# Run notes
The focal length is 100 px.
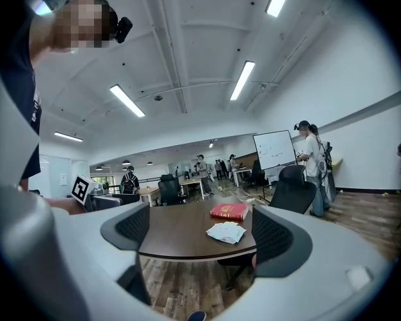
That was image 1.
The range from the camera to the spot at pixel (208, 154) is 514 cm.
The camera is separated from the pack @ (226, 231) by 46 cm.
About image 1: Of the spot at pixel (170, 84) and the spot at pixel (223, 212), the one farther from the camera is the spot at pixel (170, 84).
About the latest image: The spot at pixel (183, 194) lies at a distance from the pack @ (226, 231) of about 268 cm.
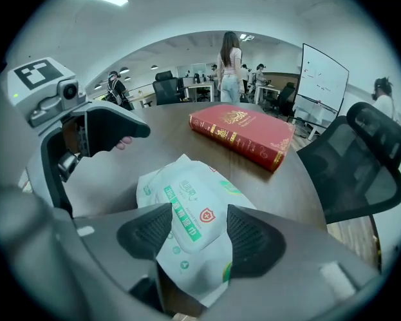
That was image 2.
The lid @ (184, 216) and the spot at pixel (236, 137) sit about 18 cm from each other.
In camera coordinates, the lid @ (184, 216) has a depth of 10 cm.
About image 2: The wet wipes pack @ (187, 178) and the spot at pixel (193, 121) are 21 cm apart.
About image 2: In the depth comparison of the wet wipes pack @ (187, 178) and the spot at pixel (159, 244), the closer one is the spot at pixel (159, 244).
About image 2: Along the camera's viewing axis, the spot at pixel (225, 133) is 21 cm out.
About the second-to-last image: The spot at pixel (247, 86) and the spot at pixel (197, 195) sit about 466 cm from each other.
